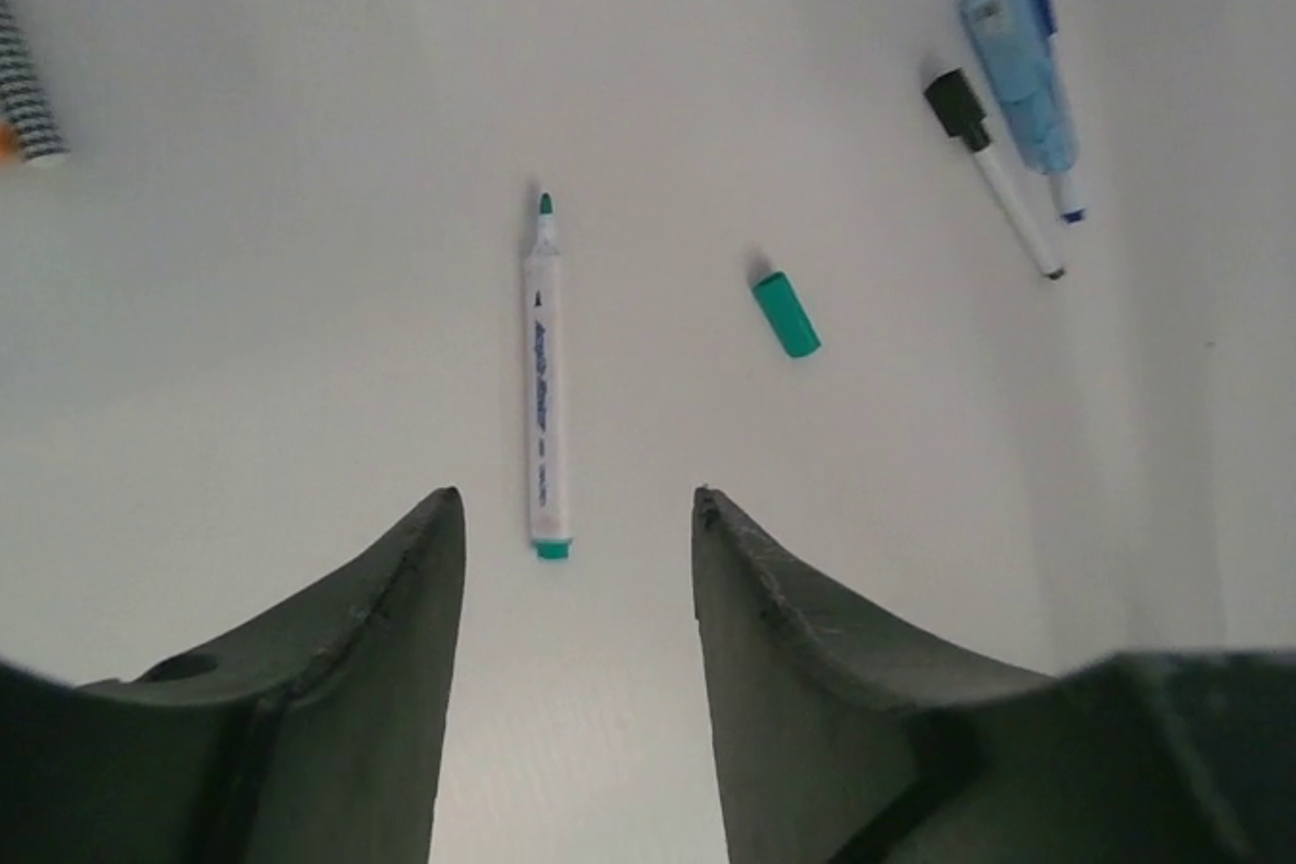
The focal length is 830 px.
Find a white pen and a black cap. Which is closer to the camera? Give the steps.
White pen: pixel (544, 388), depth ≈ 25.5 cm
Black cap: pixel (951, 96), depth ≈ 32.9 cm
Compare the depths: 25.5 < 32.9
Answer: white pen
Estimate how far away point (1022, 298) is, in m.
0.36
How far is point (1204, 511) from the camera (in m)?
0.42
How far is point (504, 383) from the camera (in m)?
0.25
